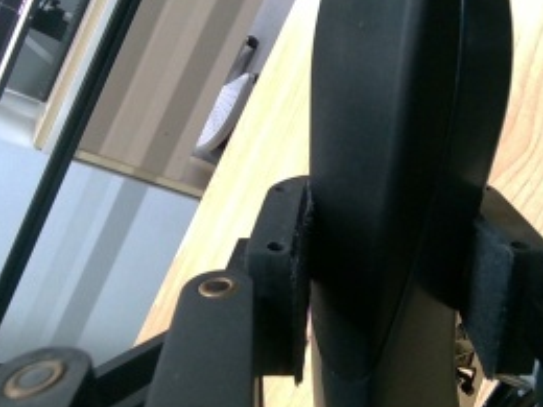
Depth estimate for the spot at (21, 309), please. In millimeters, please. 1420
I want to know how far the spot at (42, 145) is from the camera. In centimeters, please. 133.2
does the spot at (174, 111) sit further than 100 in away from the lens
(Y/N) N
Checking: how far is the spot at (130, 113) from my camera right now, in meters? 1.459
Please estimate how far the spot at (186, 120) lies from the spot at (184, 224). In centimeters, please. 34.6
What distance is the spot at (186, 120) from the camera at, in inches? 60.9
